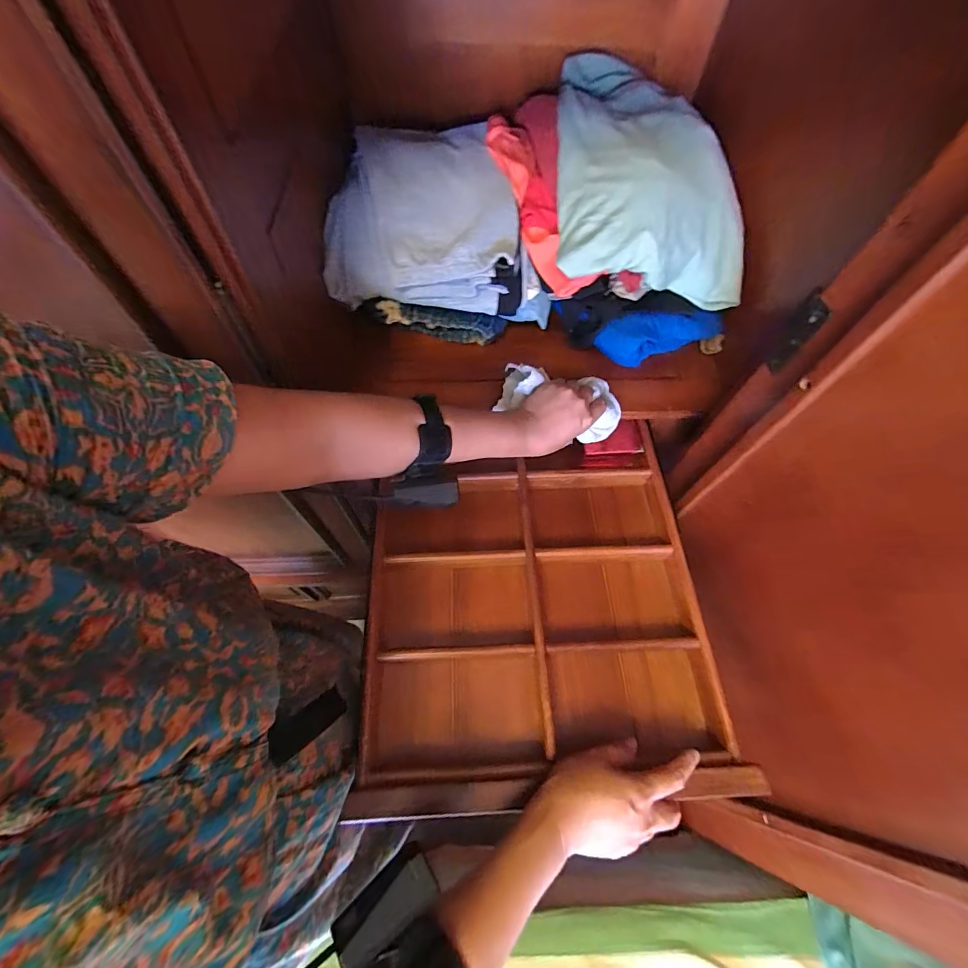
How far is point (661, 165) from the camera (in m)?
0.49
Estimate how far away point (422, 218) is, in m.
0.51
